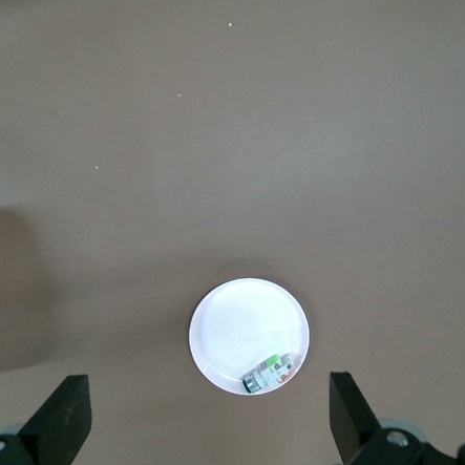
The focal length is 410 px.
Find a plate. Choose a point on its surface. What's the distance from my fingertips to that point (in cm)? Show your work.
Where the fingertips would meet: at (209, 381), depth ≈ 16.4 cm
Plate: at (249, 320), depth ≈ 63.1 cm
Ahead = object depth - fingertip depth = 63.1 - 16.4 = 46.7 cm
Right of the fingertips ≈ 3.0 cm
Down from the fingertips ≈ 7.5 cm
Distance = √(ahead² + right² + down²) = √(46.7² + 3.0² + 7.5²) = 47.4 cm
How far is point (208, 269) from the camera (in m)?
0.632
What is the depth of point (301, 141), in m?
0.616
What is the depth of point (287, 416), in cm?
65.0
